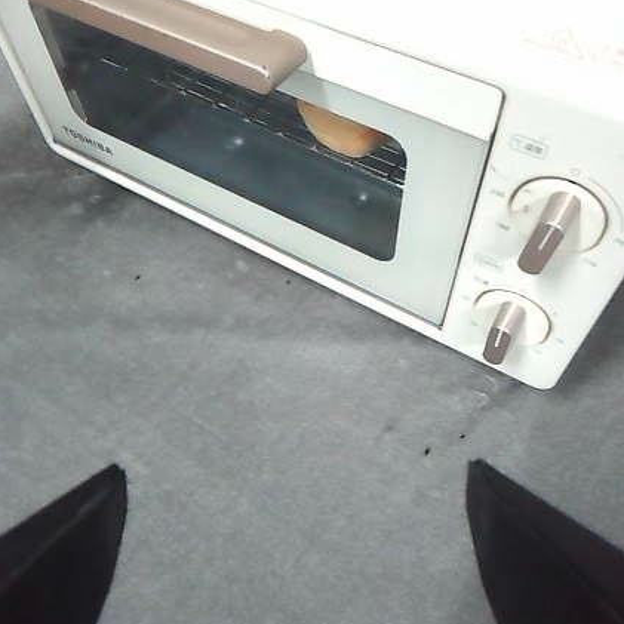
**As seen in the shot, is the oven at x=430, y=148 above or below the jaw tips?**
Above

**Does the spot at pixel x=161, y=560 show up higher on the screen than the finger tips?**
No

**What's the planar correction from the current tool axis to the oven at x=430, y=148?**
Right: 5.5 cm, up: 4.0 cm

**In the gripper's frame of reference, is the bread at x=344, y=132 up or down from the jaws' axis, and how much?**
Up: 4.1 cm

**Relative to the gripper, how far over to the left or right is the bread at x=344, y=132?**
Right: 2.5 cm

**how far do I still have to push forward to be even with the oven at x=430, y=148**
17.6 cm

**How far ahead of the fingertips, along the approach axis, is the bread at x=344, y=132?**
24.2 cm

